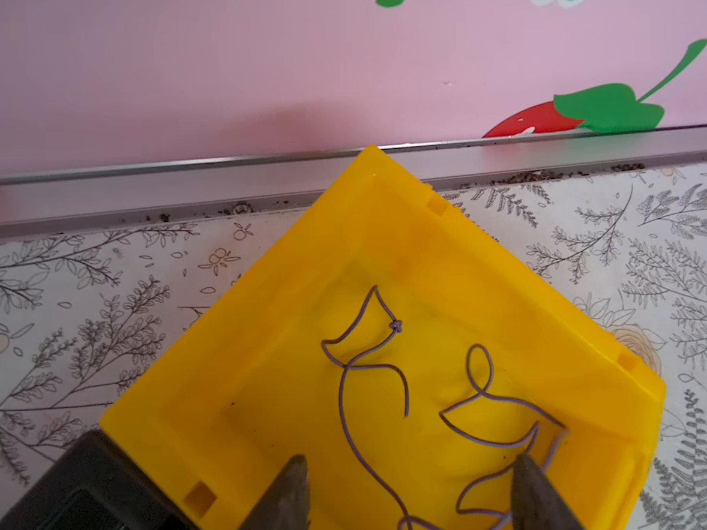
Is 9cm of forward travel enough to carry the fingertips beyond the point where they line up with the yellow bin @ (x=589, y=360)? Yes
Answer right or left: which side of the gripper is the metal rail @ (x=664, y=142) on in the image? Right
To put the metal rail @ (x=664, y=142) at the yellow bin @ (x=589, y=360), which way in the frame must it move? Answer with up or down. Down
Would you say the yellow bin @ (x=589, y=360) is to the right of my fingertips? Yes
Thinking about the metal rail @ (x=664, y=142), would the yellow bin @ (x=589, y=360) need to go farther away from the camera or closer to the camera to end up in the same spot? Farther
